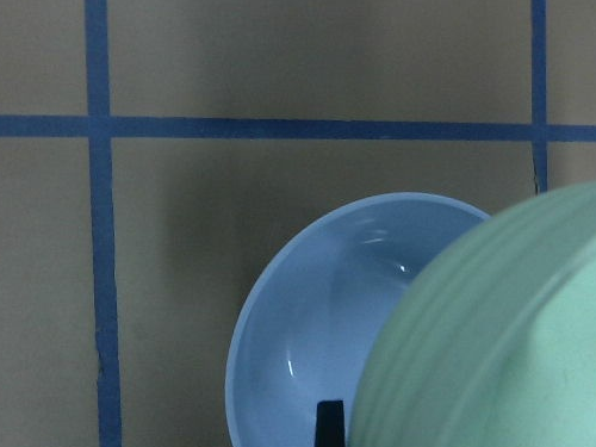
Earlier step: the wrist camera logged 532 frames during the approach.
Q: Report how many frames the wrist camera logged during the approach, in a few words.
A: 532 frames
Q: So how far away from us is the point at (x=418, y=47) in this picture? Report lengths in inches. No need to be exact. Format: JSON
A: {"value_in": 12}
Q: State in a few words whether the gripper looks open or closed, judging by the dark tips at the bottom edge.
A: Slightly open
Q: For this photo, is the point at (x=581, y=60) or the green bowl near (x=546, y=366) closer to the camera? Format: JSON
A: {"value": "green bowl near (x=546, y=366)"}
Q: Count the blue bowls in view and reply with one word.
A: One
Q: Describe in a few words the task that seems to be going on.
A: Stacking or moving bowls
